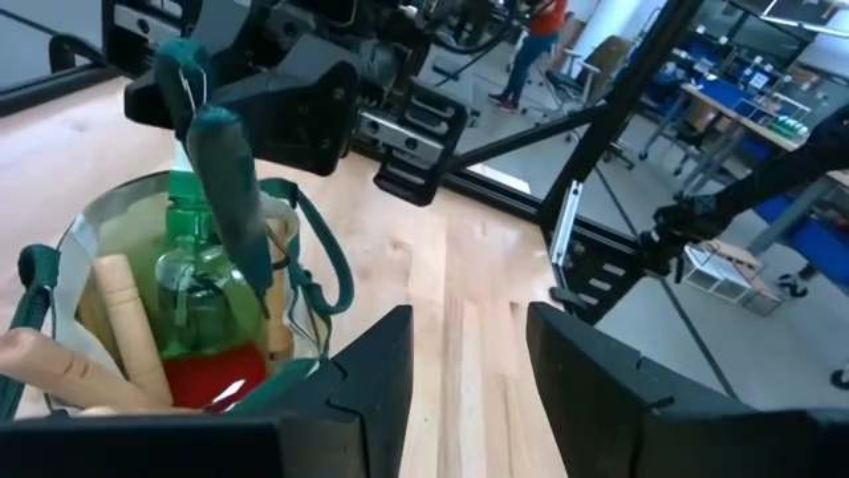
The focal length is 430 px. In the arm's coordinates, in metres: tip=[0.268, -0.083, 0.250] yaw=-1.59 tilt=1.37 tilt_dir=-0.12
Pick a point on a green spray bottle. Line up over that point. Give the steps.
Green spray bottle: pixel (199, 271)
Where the gripper would land: below the picture
Gap right in the picture ≈ -0.105 m
Gap up in the picture ≈ 0.135 m
Picture right, in the arm's axes = (cos(yaw), sin(yaw)) = (cos(-1.59), sin(-1.59)) = (-0.019, -1.000)
Picture up, in the arm's axes = (-sin(yaw), cos(yaw)) = (1.000, -0.019)
Move = gap right × picture right + gap up × picture up = -0.105 × (-0.019, -1.000) + 0.135 × (1.000, -0.019) = (0.137, 0.102) m
New position = tip + move = (0.268, -0.083) + (0.137, 0.102) = (0.405, 0.019) m
Length of the move = √(0.137² + 0.102²) = 0.171 m
Lined up before moving (within 0.02 m)? 0.171 ≥ 0.02, so no
